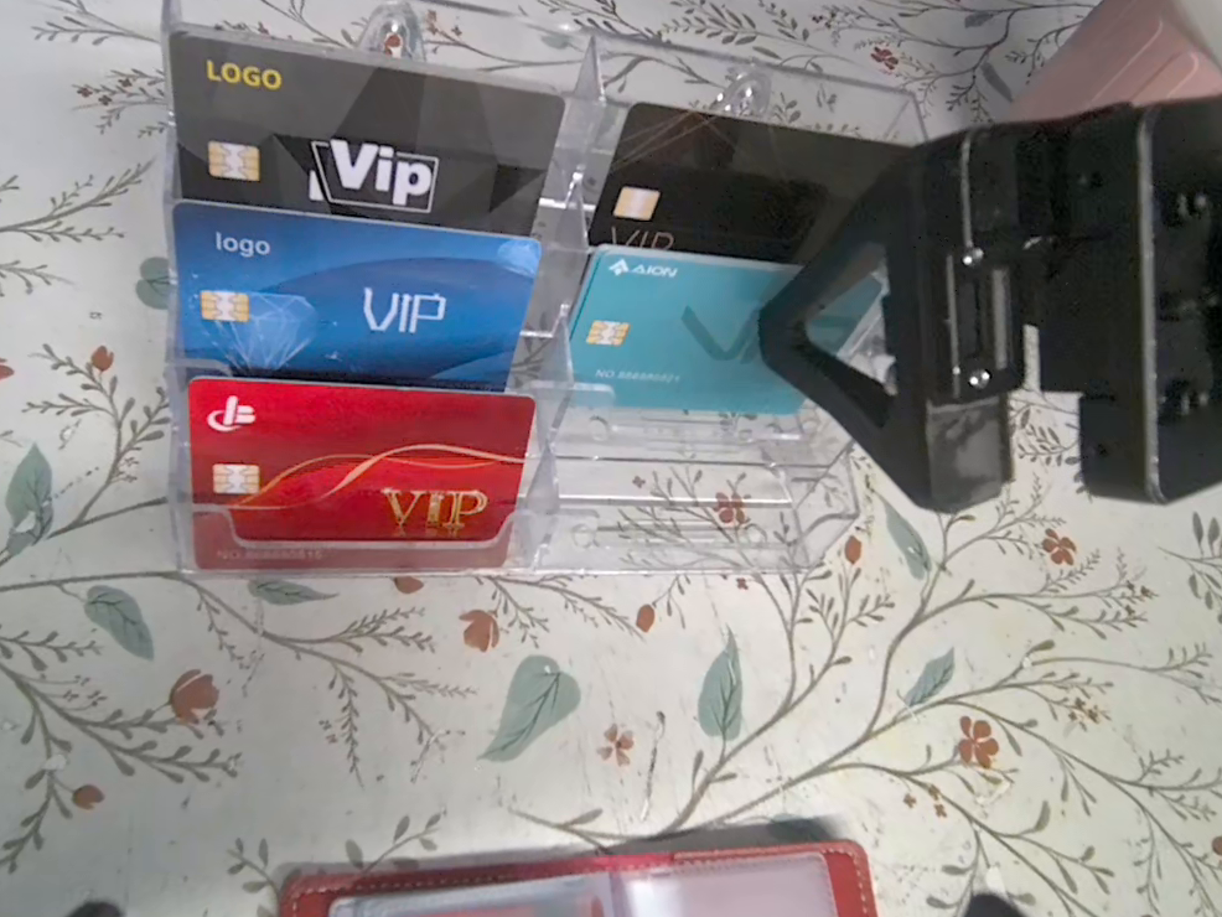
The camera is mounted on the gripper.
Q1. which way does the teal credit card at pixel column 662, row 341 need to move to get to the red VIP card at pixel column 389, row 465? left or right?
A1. left

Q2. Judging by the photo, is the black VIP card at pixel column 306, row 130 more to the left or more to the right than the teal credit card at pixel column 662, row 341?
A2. left

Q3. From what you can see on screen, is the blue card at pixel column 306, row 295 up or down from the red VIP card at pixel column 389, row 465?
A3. up

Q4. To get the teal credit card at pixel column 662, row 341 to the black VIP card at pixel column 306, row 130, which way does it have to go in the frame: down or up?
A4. up

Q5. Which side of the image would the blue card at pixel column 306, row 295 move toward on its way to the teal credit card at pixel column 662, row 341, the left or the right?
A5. right

